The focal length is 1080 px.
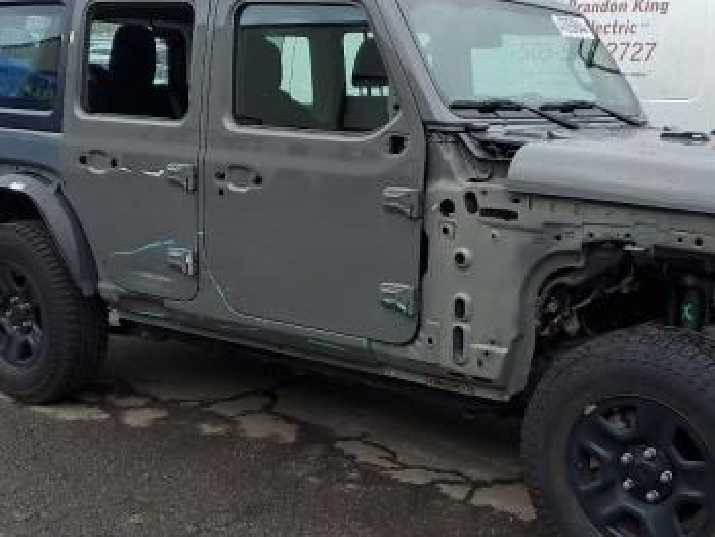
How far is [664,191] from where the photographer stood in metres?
3.10

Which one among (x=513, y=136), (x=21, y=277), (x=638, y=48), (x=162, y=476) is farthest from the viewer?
(x=638, y=48)

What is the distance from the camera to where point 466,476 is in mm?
4300

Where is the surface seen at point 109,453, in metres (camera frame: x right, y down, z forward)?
(-1.03, 0.77, 4.62)

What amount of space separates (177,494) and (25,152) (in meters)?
1.82

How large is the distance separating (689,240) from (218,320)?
2.09m

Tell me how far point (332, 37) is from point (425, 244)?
88cm

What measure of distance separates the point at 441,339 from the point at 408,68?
3.09 ft

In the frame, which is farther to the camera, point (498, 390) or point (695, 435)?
point (498, 390)

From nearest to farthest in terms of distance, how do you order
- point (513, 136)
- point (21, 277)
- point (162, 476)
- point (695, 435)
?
point (695, 435)
point (513, 136)
point (162, 476)
point (21, 277)

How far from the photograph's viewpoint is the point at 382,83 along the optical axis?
3.84m

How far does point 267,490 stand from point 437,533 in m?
0.75

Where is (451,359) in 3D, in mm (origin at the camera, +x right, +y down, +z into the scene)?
(326, 315, 3726)

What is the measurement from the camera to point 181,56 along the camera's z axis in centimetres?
449

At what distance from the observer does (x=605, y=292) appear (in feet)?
11.5

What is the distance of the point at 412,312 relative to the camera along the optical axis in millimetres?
3801

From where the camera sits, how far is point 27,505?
4113 millimetres

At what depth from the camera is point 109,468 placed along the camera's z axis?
176 inches

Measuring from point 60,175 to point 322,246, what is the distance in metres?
1.53

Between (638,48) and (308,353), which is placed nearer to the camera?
(308,353)

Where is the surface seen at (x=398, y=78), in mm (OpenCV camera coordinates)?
(144, -658, 3787)

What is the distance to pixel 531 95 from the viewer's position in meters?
4.16

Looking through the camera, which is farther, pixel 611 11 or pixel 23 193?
pixel 611 11
